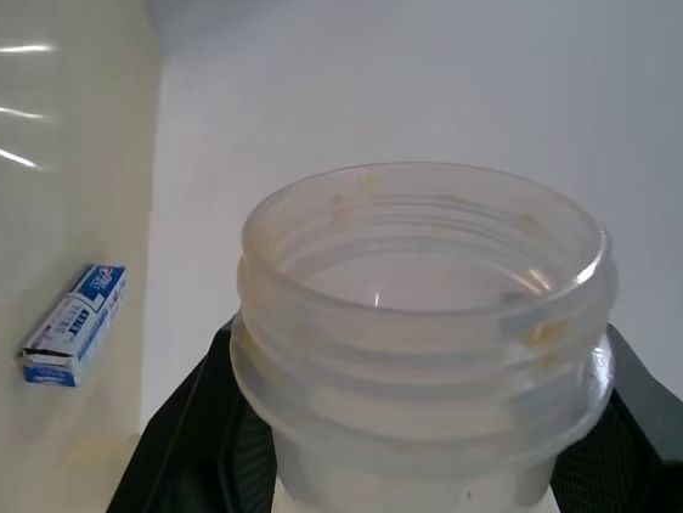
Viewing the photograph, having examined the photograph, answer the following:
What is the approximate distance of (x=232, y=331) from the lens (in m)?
0.074

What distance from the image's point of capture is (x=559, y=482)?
7.2 cm

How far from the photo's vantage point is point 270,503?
0.073m

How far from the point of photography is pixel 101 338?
43.4cm

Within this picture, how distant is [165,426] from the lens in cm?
6.5

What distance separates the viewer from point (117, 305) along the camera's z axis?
47.9cm

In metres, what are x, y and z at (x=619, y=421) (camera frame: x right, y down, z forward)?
(0.038, 0.023, 0.064)

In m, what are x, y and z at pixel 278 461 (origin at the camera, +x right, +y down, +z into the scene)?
(-0.009, 0.030, 0.069)

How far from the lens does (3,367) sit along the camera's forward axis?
33.8 cm

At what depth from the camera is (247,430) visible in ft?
0.206

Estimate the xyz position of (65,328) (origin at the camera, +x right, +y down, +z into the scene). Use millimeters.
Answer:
(-225, 59, 389)

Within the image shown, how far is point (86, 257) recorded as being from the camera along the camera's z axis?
1.603 feet
